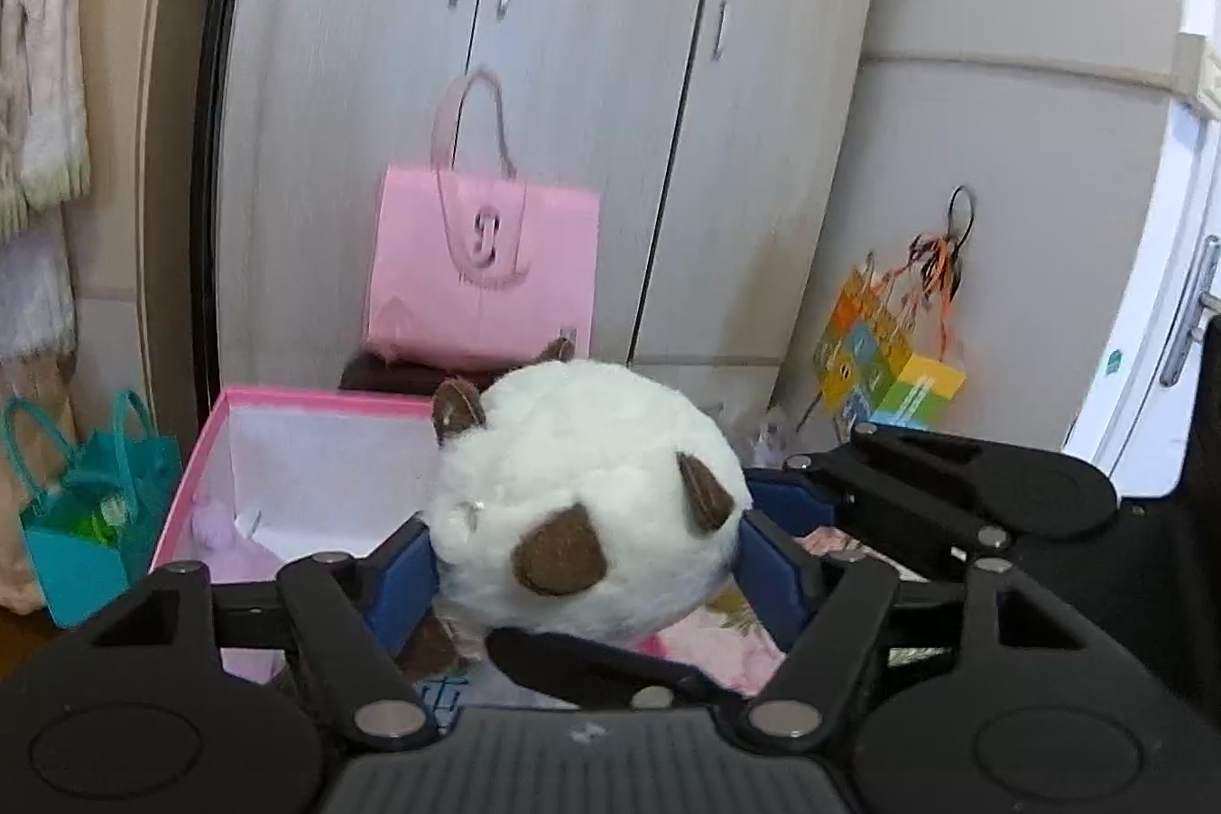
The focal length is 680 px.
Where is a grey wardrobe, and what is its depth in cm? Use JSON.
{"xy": [619, 36], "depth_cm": 95.0}
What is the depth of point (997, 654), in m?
0.062
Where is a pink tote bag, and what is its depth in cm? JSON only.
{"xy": [485, 269], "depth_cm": 92.5}
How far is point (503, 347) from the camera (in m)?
0.933
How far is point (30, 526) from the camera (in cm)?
66.2
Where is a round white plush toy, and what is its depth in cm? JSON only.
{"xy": [588, 499], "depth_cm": 13.2}
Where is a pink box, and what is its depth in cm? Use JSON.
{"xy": [242, 441], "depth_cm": 36.5}
